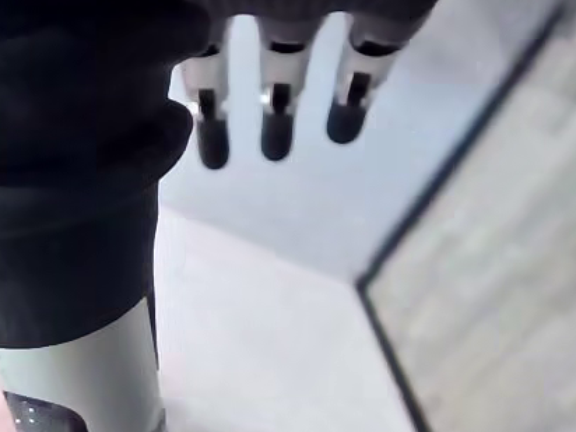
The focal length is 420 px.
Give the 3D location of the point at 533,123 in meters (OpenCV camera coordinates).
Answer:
(0.638, -0.243, 1.145)

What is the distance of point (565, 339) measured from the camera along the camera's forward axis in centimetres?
86.0

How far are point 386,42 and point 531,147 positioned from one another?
118.1 cm

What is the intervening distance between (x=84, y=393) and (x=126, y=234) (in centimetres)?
4.1

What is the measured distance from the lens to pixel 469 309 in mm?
1127

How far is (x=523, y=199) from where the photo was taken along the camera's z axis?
1088 millimetres

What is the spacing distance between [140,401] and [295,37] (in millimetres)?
98

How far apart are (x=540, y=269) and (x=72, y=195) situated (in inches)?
43.01

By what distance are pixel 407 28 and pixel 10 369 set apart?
0.365 feet

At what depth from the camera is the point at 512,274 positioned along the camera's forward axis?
103.8 centimetres

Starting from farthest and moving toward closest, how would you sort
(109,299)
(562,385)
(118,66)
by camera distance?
1. (562,385)
2. (109,299)
3. (118,66)

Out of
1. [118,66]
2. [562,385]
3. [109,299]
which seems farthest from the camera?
[562,385]

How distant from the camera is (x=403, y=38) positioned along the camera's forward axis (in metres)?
0.106

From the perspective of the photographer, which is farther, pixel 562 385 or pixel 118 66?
pixel 562 385

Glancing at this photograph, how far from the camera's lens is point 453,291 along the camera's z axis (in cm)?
120.5

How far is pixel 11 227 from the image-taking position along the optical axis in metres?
0.055

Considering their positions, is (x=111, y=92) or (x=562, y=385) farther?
(x=562, y=385)

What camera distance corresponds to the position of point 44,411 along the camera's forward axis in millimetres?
87

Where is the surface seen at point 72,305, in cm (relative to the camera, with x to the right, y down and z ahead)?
(-3.7, 1.5, 7.0)

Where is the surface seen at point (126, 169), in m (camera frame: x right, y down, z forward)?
(-0.024, -0.007, 0.061)

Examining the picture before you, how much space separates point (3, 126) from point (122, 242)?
2.7 cm

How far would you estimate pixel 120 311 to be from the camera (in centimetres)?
8.0
